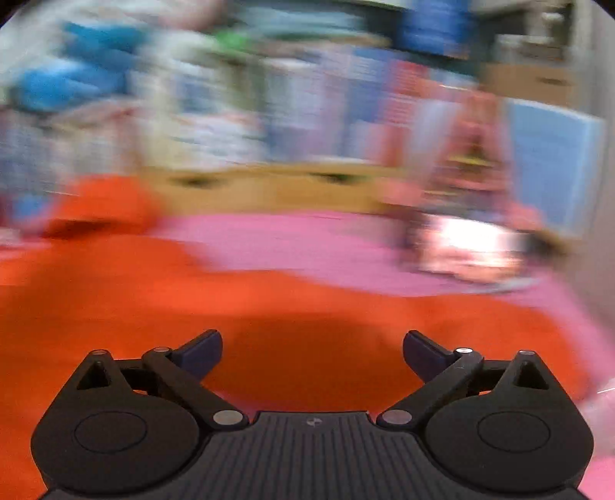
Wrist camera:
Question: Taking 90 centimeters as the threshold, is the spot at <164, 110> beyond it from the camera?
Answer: No.

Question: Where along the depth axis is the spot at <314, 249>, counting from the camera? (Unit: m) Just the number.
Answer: 0.356

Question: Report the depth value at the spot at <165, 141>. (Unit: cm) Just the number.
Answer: 46.2

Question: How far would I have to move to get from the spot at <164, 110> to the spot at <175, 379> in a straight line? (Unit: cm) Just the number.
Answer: 54.5

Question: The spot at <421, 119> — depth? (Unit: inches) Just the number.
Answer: 16.3

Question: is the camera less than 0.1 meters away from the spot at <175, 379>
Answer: Yes.

